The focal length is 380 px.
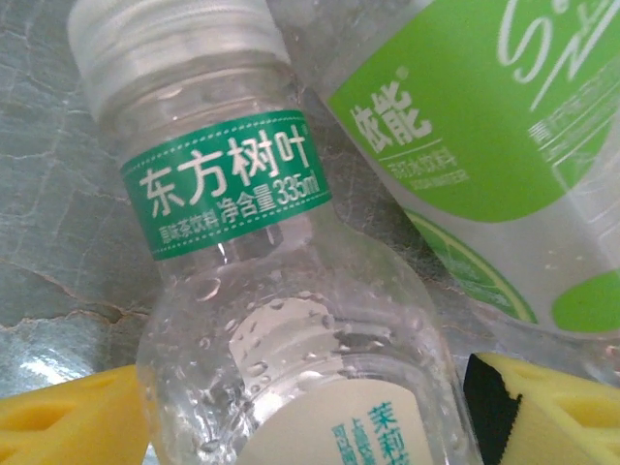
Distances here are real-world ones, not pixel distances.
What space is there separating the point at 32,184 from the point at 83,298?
33mm

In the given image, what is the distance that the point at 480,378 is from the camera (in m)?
0.084

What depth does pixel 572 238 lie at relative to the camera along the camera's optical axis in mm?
70

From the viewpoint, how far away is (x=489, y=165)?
6.9 centimetres

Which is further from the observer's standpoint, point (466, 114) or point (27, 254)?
point (27, 254)

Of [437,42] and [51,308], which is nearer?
[437,42]

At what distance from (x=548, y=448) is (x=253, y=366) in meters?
0.051

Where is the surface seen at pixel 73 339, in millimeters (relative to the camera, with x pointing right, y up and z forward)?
(-64, -29, 104)

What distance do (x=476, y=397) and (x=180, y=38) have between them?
0.098m

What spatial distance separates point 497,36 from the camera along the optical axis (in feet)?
0.201

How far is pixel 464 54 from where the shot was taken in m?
0.062

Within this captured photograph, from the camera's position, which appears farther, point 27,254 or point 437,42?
point 27,254

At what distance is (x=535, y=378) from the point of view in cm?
7.6

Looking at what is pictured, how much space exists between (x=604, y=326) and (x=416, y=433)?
0.153ft

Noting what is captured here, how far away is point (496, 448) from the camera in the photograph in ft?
0.257

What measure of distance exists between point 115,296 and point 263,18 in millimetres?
81

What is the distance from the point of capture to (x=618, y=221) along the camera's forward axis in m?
0.068

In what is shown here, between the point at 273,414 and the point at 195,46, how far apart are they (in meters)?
0.066

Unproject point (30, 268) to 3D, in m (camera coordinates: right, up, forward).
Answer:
(-0.073, -0.009, 0.101)

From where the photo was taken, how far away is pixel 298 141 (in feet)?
0.256

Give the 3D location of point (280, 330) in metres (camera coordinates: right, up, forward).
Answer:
(-0.004, -0.016, 0.063)
